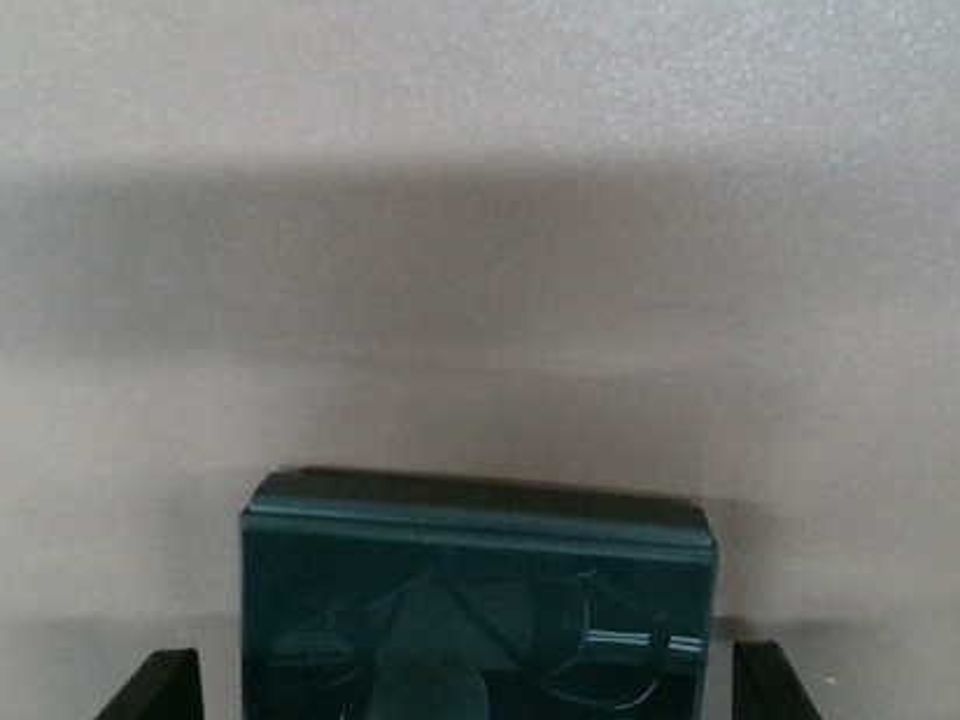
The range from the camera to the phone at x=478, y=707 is 0.137 meters.
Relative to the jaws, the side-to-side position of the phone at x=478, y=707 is 0.003 meters right.
